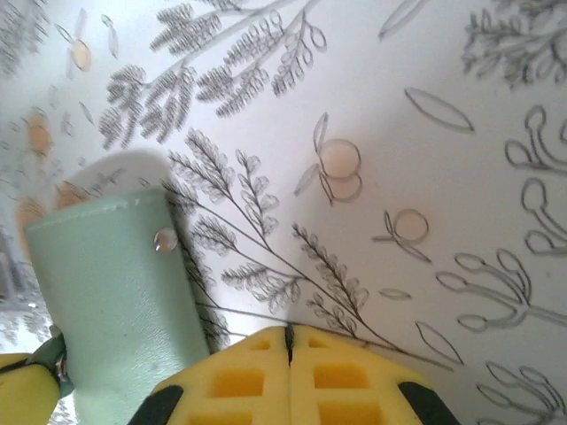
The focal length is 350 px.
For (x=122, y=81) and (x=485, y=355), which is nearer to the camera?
(x=485, y=355)

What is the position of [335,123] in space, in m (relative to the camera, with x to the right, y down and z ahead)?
(0.011, -0.019, 0.074)

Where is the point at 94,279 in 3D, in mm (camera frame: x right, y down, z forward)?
(-58, 20, 104)

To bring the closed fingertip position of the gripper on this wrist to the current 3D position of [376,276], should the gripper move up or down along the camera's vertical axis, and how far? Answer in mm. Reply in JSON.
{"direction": "up", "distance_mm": 21}

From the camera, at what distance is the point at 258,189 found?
3.49 inches

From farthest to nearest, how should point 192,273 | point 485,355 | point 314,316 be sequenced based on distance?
point 192,273 > point 314,316 > point 485,355

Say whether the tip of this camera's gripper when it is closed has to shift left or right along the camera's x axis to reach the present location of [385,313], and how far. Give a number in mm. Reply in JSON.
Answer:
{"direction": "right", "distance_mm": 21}

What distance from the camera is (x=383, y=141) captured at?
6.9 centimetres

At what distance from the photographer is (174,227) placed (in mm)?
107

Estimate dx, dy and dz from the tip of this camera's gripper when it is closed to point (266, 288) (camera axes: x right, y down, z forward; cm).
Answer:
(-0.7, -1.5, 0.1)

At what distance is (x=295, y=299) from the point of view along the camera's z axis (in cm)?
9.0

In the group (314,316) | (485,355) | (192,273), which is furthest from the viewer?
(192,273)

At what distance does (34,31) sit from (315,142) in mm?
123

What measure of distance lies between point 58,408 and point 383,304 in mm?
222

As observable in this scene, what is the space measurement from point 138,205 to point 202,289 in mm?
32

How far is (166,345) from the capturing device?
101 millimetres

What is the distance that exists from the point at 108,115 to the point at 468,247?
11.3cm

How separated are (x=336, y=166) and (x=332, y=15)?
30 mm

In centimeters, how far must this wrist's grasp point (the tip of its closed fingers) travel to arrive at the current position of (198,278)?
3.6

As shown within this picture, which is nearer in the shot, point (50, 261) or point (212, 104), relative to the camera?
point (212, 104)

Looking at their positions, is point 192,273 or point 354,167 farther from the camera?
point 192,273

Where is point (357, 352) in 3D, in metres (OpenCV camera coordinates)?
(0.015, 0.030, 0.074)

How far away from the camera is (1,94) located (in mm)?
151

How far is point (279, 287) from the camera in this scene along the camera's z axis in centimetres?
9.2

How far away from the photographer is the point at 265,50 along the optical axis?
0.258 feet

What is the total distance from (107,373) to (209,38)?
0.341 ft

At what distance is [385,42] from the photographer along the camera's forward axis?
6.5 centimetres
